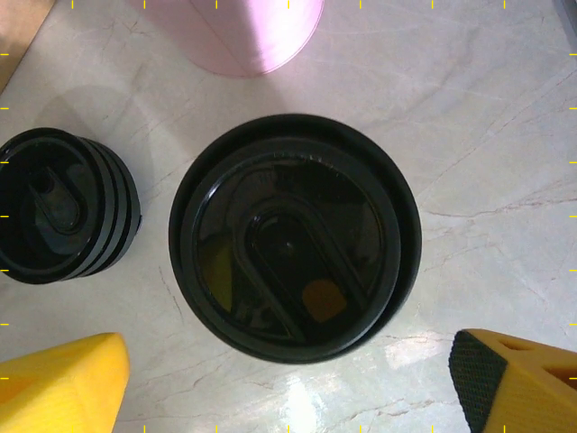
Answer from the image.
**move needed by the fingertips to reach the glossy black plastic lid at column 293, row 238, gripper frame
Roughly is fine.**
Right by 1 mm / up by 16 mm / forward by 31 mm

